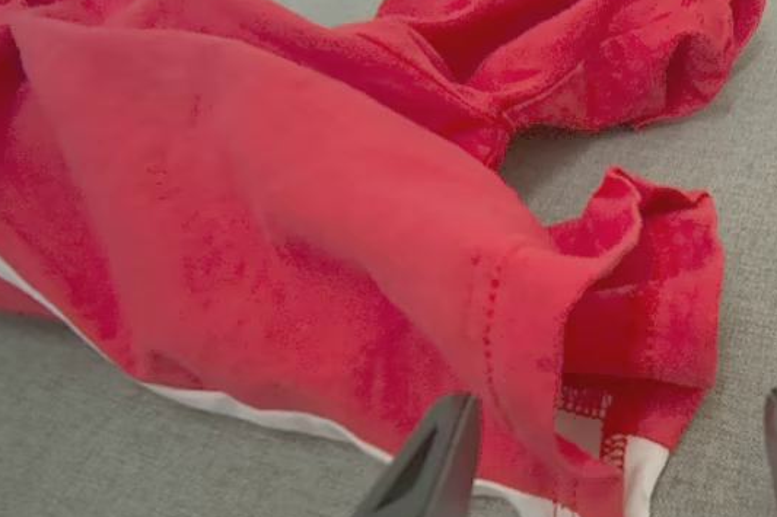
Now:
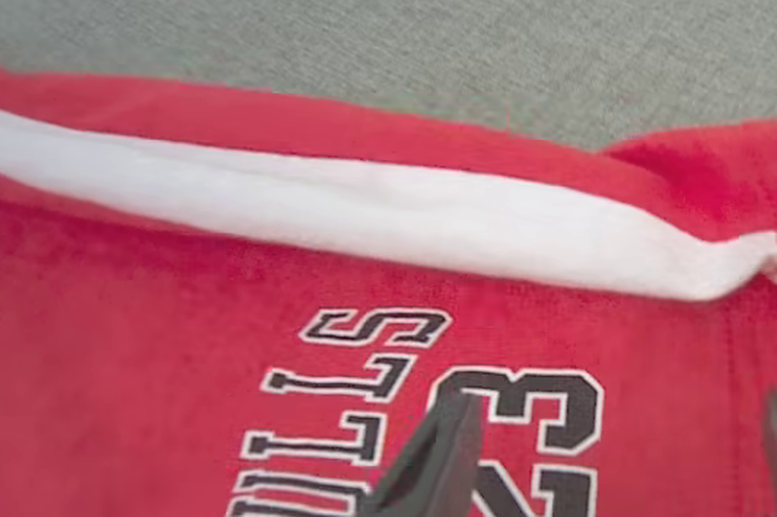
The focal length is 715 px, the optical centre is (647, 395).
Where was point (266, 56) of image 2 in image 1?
hidden
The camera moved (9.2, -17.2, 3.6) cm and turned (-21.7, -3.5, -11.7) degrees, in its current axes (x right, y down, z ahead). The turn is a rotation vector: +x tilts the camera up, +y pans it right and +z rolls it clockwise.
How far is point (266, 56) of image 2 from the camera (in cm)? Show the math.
Match in image 1: hidden, so can't triangulate
Depth by eye ≈ 18.7 cm
